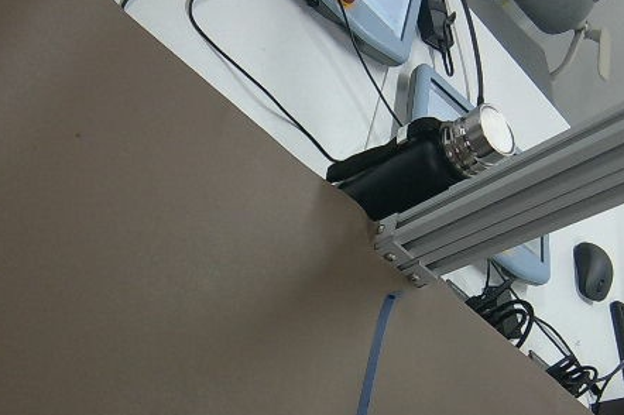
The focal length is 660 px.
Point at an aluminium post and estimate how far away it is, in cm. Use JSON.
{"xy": [552, 178], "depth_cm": 46.7}
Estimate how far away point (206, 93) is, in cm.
50.3
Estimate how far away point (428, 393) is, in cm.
57.0
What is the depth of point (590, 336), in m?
1.055
